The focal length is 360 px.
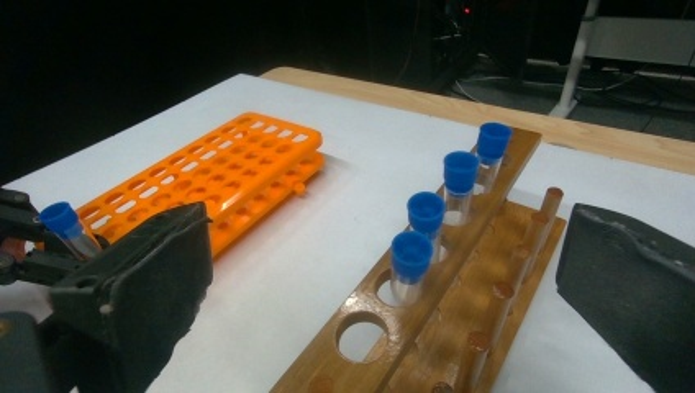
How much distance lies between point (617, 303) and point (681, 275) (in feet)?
0.05

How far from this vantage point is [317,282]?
0.927 feet

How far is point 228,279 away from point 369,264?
11.8 cm

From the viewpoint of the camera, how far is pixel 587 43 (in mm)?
1394

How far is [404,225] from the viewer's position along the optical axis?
0.32 metres

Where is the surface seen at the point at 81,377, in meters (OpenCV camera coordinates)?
(-0.042, 0.029, 0.056)

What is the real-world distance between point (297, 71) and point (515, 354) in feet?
2.06

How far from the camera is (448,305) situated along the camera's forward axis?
0.776 feet

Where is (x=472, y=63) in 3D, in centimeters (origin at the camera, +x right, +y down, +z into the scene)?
(73.0, -77.1, 205.5)

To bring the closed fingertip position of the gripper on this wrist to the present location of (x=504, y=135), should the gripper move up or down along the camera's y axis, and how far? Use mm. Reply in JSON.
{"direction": "up", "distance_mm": 39}

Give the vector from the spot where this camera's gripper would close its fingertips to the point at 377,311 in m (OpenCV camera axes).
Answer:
(0.005, 0.046, 0.047)

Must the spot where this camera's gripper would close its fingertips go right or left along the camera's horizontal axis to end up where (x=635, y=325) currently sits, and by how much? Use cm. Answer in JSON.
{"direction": "right", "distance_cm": 4.7}

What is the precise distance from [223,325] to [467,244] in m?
0.19

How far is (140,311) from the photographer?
0.198 ft

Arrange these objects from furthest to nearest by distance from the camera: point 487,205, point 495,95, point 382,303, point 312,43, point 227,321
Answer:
point 495,95 > point 312,43 > point 227,321 > point 487,205 > point 382,303

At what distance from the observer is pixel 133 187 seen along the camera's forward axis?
1.121ft

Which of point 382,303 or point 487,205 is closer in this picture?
point 382,303

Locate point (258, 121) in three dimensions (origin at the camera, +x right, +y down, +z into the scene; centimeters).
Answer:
(-10.1, -8.5, 40.8)

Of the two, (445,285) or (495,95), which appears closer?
(445,285)

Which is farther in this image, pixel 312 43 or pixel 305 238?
pixel 312 43

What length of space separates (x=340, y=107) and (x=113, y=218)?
321mm

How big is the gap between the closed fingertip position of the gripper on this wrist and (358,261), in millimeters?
187

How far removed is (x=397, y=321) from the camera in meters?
0.15

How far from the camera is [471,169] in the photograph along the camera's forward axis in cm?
16.7

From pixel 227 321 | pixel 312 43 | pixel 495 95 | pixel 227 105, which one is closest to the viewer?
pixel 227 321

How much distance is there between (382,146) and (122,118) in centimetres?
87.2

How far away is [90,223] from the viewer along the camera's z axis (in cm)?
29.9
